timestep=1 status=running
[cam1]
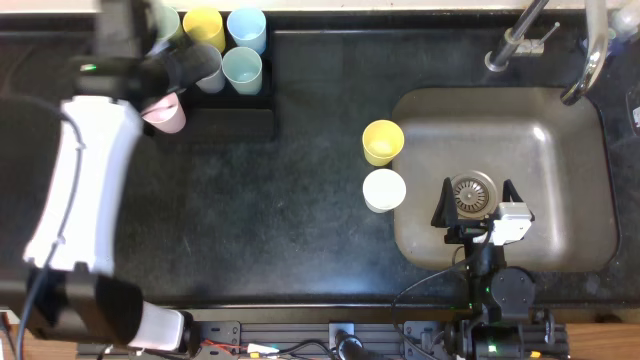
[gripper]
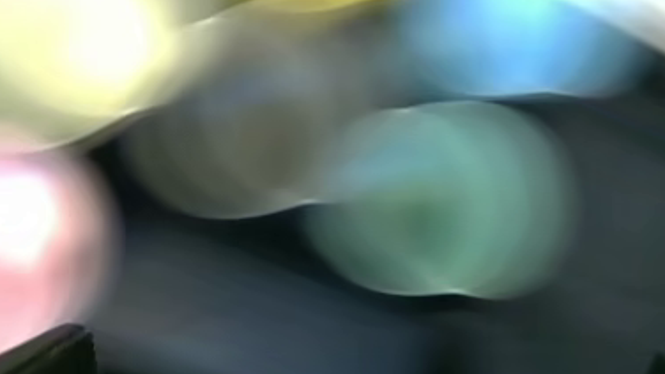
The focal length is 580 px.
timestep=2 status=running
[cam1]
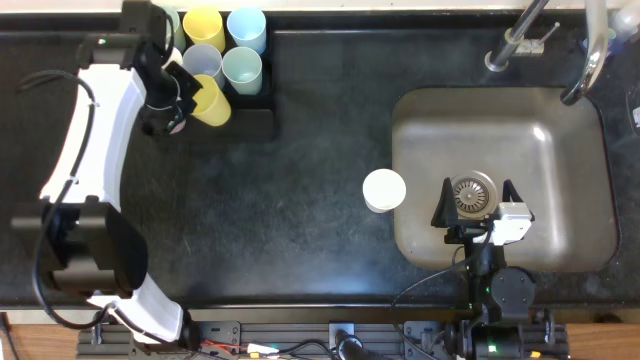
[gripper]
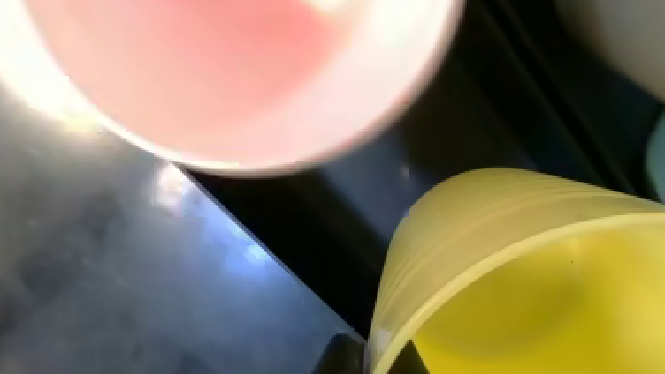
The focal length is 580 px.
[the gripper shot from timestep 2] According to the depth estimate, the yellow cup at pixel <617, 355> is 0.14 meters from the camera.
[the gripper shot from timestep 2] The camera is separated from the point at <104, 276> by 0.20 meters.
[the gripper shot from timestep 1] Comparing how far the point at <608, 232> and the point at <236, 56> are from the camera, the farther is the point at <608, 232>.
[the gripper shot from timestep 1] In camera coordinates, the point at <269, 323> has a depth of 0.27 meters.
